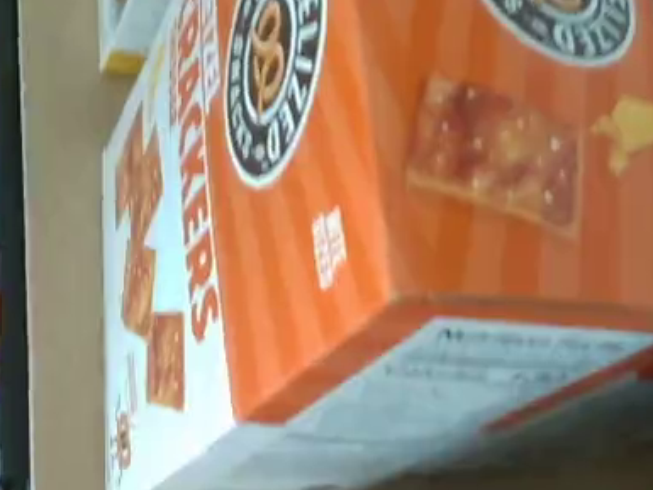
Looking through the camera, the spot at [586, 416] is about 12.6 inches away.
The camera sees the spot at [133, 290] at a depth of 12.6 inches.
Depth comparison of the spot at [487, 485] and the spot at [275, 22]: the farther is the spot at [487, 485].
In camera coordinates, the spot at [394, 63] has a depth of 7.2 inches.
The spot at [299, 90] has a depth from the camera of 8.0 inches.
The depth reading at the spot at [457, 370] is 7.9 inches.
